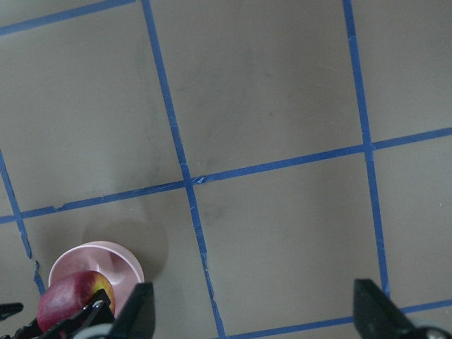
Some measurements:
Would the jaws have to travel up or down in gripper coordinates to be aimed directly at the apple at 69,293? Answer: Go down.
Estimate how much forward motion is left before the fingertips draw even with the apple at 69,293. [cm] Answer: 18.5cm more.
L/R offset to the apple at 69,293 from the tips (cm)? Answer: It's 18.6cm to the left.
